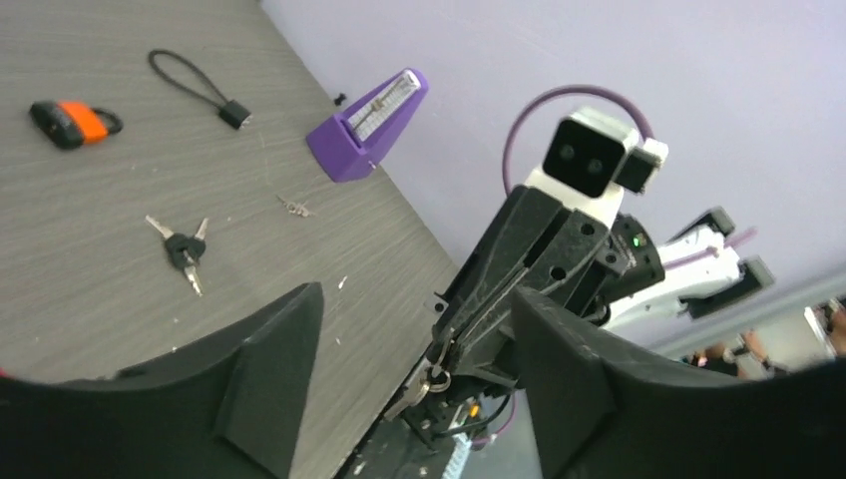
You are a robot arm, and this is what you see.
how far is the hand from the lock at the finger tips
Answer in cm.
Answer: From the fingertips, the distance to the lock comes to 43.7 cm.
